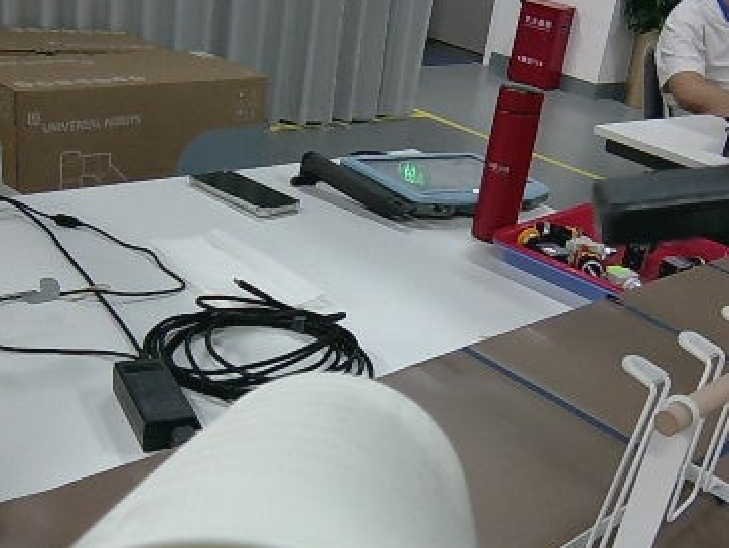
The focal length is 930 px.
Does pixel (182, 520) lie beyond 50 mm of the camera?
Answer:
yes
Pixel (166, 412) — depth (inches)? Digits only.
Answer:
30.9
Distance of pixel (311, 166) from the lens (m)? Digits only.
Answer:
1.469
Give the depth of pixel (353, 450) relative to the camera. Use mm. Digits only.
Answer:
140
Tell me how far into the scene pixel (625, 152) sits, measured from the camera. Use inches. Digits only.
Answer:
81.4
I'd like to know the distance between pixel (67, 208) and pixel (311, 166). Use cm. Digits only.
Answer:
38.4
